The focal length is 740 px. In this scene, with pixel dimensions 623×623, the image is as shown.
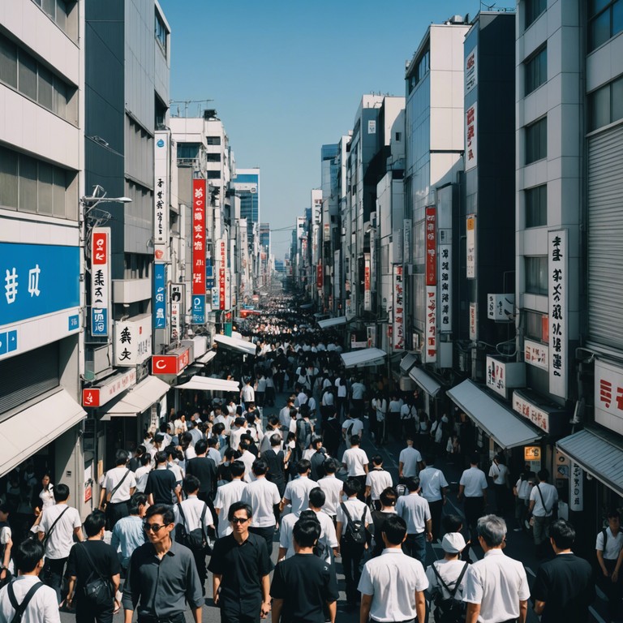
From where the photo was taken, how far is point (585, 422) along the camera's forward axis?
13.1 meters

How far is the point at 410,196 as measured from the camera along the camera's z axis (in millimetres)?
30484

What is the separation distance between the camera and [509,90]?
20.2 m

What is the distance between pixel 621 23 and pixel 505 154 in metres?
8.04

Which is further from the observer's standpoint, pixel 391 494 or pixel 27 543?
pixel 391 494

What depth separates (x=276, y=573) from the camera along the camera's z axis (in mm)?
5758

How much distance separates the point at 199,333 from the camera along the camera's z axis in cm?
3250

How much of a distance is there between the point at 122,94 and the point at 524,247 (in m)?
10.6

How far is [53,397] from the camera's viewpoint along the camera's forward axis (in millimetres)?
14086

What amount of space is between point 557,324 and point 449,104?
47.8 ft

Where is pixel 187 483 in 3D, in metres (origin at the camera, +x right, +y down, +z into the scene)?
(-1.52, 2.11, 9.14)

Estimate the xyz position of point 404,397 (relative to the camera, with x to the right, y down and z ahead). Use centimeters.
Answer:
(327, 302, 2614)

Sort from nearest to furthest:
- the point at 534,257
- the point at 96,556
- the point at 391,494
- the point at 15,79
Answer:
the point at 96,556 < the point at 391,494 < the point at 15,79 < the point at 534,257

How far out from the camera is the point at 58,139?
14.1 meters

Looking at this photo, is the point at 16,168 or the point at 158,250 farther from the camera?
the point at 158,250

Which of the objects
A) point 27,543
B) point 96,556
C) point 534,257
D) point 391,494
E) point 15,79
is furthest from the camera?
point 534,257

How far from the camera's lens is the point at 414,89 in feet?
97.3

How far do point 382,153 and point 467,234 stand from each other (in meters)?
28.0

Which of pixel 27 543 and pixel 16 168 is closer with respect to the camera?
pixel 27 543

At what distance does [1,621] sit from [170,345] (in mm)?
18591

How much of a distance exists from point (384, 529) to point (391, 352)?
25693 mm

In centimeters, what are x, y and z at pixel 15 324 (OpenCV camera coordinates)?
(-456, 21, 1141)

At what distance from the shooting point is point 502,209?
20.4 meters
